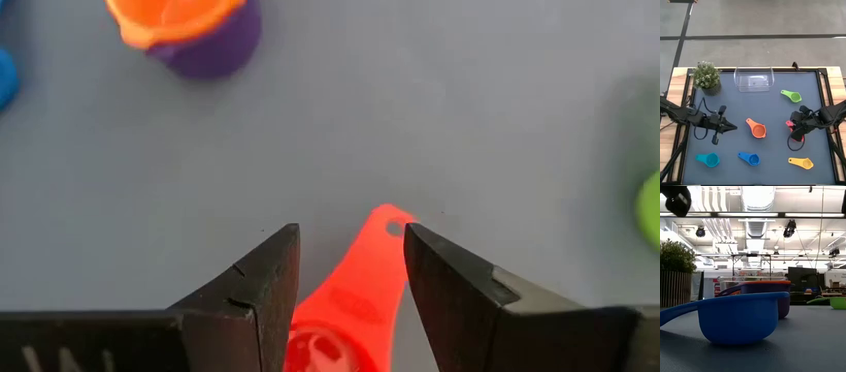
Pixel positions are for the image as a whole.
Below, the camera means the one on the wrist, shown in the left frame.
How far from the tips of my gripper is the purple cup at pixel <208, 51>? From the fingertips, the distance to the purple cup at pixel <208, 51> comes to 5.9 in.
